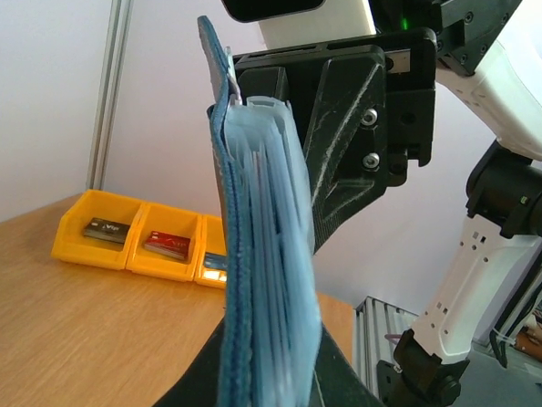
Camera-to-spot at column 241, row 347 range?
About 2.4 inches.

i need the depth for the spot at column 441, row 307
About 18.0 inches.

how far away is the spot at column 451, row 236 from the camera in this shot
About 30.3 inches.

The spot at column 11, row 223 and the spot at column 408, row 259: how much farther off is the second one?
About 4.9 inches.

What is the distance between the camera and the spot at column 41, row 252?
About 24.7 inches.

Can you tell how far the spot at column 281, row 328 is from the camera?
About 2.5 inches.

